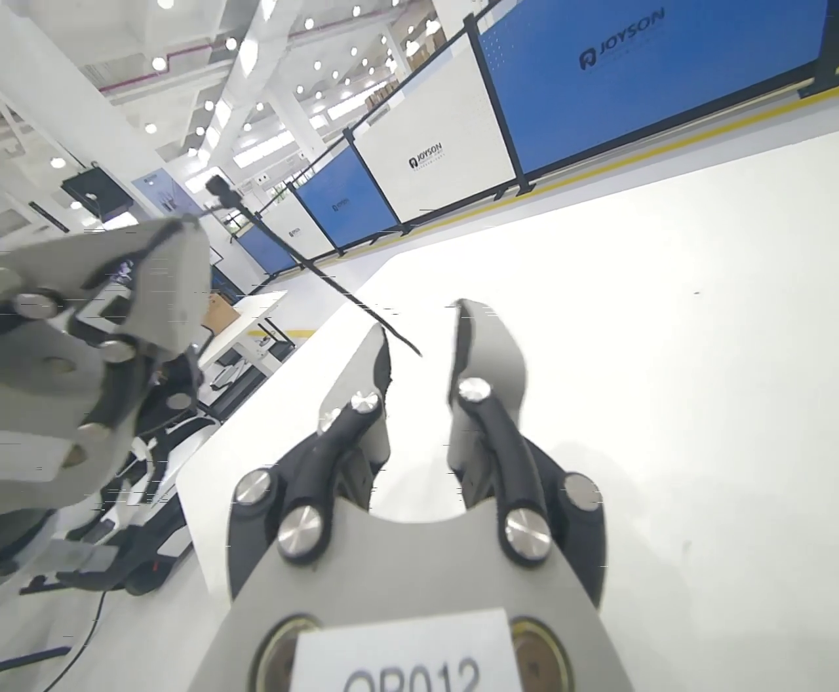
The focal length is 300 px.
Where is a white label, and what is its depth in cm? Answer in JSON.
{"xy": [464, 652], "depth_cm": 4.2}
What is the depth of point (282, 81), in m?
4.631
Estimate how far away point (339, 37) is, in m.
4.749
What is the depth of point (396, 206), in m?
3.047
